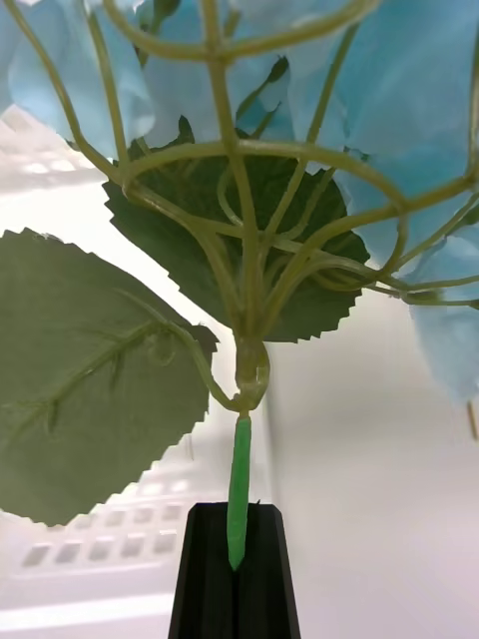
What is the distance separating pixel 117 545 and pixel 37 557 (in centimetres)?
6.3

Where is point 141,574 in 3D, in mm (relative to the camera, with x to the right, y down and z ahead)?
(-68, 182, 276)

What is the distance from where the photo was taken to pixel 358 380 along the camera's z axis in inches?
14.42

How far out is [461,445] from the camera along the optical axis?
371mm

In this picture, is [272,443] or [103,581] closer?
[103,581]

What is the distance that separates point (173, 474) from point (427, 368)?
0.257 meters

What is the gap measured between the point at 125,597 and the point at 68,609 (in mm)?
39

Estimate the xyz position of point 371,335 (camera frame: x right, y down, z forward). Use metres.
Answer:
(0.125, 0.015, 0.365)

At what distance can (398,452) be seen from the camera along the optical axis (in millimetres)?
370

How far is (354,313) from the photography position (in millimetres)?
363

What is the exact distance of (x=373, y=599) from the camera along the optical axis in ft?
1.235

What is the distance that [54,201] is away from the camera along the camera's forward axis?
0.352 m

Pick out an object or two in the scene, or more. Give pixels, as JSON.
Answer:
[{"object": "blue flower", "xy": [398, 120]}]

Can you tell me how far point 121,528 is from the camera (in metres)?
0.331

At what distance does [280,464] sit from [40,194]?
334 mm

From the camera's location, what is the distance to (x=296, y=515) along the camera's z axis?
371 mm

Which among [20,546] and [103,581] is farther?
[20,546]

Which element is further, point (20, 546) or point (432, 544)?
point (432, 544)
